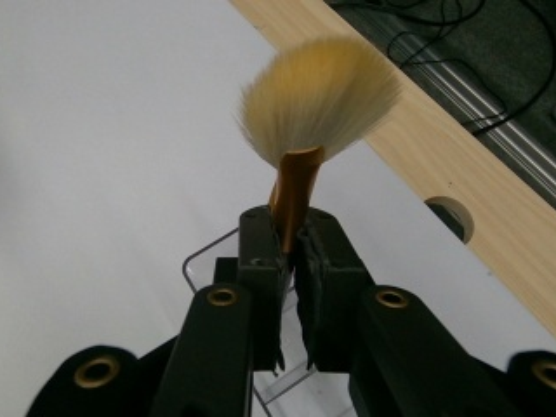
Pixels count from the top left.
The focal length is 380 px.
Prompt: Which sits closer to the camera, the surface at column 98, row 65 or the copper ferrule @ column 294, row 197, in this frame? Return JSON.
Response: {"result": "copper ferrule @ column 294, row 197"}

Prompt: Depth estimate for the surface at column 461, row 324, please. Answer in inches. Return JSON.
Response: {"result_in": 12}

Prompt: How far away from the viewer does the surface at column 157, row 294 sit (inches)? Return JSON.
Response: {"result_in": 12}

Prompt: The surface at column 280, row 113 and the surface at column 490, row 106: how much farther off is the second one (inches)? Return JSON.
Response: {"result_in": 46}

Prompt: From the camera, how far is the surface at column 362, row 348 (inches)? Return JSON.
Response: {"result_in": 3}

